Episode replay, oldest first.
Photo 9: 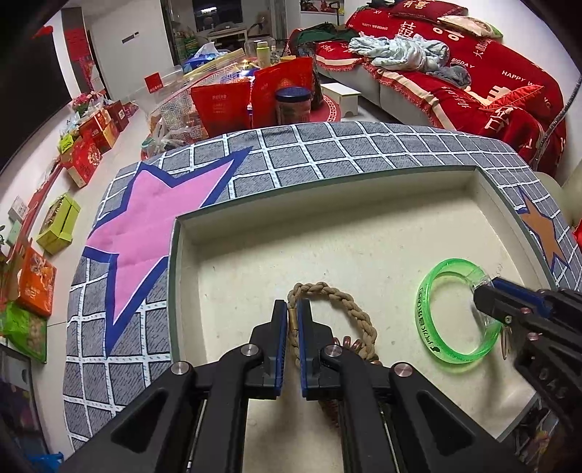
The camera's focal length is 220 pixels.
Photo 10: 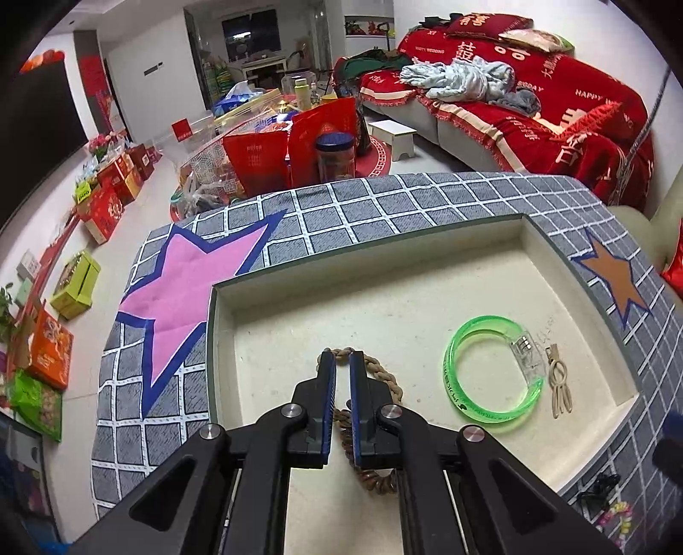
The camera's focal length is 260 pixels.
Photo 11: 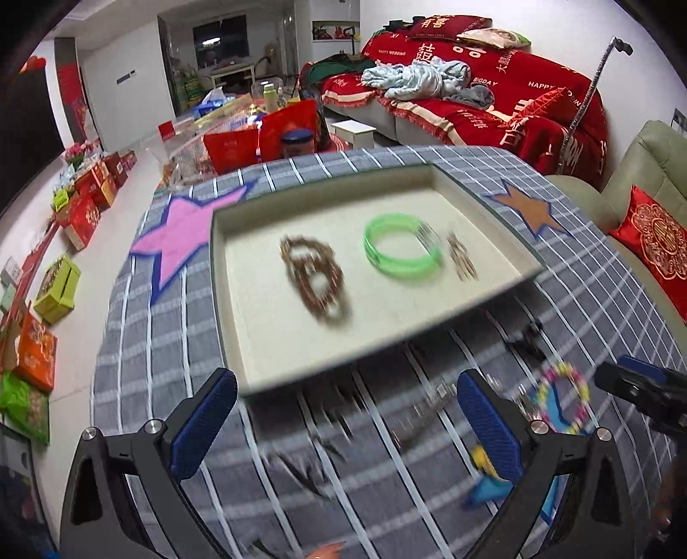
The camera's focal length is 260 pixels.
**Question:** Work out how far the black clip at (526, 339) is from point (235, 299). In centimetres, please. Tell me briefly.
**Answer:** It comes to 25.7 centimeters.

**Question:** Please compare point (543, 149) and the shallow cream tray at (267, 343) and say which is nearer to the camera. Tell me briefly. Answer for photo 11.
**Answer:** The shallow cream tray at (267, 343) is nearer the lens.

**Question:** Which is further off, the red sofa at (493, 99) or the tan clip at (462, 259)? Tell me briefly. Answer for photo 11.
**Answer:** My answer is the red sofa.

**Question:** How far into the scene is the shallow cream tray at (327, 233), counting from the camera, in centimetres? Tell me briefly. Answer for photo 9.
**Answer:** Somewhere near 16.4 centimeters.

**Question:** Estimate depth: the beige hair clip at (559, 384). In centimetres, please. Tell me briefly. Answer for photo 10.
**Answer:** Somewhere near 13.6 centimeters.

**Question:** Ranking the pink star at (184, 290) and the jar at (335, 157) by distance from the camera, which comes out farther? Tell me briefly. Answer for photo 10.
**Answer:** I think the jar.

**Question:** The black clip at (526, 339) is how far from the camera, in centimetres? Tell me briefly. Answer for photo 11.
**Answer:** It's about 18.5 centimeters away.

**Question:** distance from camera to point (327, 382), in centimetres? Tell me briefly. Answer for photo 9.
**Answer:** Roughly 6.4 centimeters.

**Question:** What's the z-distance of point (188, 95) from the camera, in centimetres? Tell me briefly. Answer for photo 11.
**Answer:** Around 332.7 centimeters.

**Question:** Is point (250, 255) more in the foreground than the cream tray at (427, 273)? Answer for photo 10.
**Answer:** no

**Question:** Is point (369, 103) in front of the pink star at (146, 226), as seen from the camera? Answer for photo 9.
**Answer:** no

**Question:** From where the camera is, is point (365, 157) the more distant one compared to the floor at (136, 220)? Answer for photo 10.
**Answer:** no

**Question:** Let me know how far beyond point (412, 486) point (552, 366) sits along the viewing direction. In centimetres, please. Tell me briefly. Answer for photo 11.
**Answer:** The gap is 4.1 centimeters.

